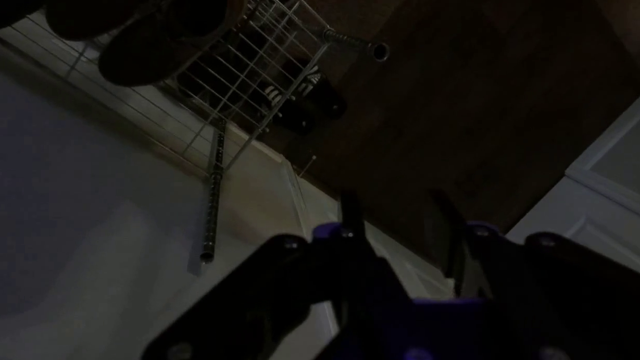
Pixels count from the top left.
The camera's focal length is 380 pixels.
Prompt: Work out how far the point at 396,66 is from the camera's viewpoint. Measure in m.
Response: 1.306 m.

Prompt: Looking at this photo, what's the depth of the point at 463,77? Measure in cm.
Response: 137.5 cm.

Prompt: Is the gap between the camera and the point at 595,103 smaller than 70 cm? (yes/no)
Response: No.

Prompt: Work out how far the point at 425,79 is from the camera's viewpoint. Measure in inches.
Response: 53.2 in.

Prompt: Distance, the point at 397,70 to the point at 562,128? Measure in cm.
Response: 80.3 cm.

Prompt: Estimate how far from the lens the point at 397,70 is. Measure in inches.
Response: 51.8 in.

